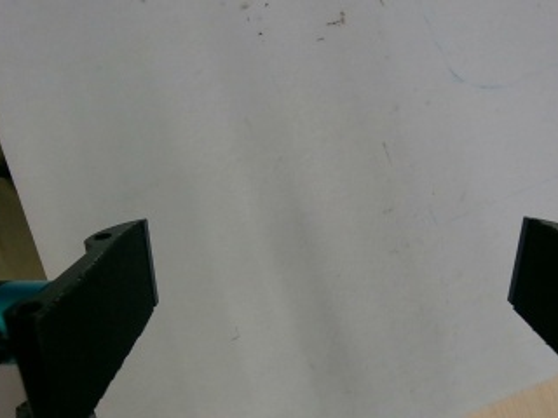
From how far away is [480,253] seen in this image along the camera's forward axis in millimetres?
250

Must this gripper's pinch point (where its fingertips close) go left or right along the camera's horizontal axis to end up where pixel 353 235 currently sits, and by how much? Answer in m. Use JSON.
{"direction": "right", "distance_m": 0.037}

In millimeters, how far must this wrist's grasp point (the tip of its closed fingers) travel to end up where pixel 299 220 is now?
138

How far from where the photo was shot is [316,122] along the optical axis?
0.836 feet

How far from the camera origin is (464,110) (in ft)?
0.84

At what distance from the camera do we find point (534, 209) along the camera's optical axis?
0.25 m

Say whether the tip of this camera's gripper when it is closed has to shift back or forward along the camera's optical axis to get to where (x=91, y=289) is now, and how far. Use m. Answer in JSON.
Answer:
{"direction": "back", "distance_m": 0.038}

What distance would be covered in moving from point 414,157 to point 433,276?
80 mm

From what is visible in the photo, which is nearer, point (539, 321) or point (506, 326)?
point (539, 321)

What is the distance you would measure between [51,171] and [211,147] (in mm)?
106

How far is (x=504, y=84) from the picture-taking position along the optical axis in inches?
10.15

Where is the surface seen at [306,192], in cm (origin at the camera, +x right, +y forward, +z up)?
(1.8, 25.2, 1.1)

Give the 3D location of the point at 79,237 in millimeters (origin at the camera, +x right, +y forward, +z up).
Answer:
(-129, 248, -19)

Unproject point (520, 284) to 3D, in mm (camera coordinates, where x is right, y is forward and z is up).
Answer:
(61, 93, -19)

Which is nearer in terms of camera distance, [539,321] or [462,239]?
[539,321]

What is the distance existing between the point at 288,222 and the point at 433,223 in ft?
0.32

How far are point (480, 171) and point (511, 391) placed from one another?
0.483 ft

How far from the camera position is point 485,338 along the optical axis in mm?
246

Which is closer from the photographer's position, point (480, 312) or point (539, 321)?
point (539, 321)

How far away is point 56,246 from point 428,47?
0.28 meters

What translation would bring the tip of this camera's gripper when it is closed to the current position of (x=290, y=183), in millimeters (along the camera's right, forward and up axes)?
(-5, 140, 23)

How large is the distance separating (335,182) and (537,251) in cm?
16.9

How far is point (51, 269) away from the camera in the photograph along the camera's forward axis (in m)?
0.25

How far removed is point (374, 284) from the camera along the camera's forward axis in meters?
0.25

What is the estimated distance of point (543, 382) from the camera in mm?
244
